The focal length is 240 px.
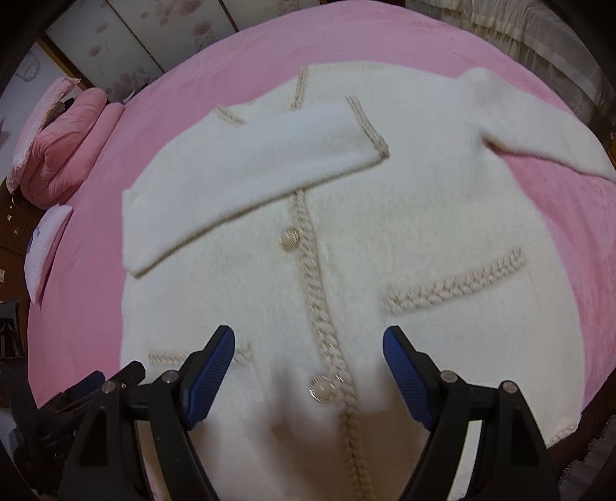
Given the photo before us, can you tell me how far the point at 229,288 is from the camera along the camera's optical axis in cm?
23.5

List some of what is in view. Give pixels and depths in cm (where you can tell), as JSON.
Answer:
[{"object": "cream fluffy cardigan", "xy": [346, 239], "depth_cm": 21.6}, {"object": "pink bed cover", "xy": [96, 216]}, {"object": "white pillow", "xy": [46, 250]}]

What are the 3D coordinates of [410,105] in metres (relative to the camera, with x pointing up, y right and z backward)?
(0.227, 0.147, -0.256)

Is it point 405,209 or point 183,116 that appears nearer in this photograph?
point 405,209

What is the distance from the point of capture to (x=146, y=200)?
0.33m

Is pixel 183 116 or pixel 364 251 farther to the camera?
pixel 183 116

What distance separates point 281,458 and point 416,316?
7.16 inches

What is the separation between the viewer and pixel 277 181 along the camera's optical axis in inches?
10.33

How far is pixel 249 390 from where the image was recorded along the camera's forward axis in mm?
197

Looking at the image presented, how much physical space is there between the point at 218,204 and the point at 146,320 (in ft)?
0.61

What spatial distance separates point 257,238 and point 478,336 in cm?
23.5

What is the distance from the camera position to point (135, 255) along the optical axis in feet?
0.94

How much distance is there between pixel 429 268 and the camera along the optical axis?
0.19m

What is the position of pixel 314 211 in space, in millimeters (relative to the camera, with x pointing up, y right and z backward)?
(53, 7, -235)

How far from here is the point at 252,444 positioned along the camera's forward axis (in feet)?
0.58

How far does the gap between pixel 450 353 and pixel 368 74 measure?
433mm

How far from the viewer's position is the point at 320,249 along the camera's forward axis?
0.721 feet
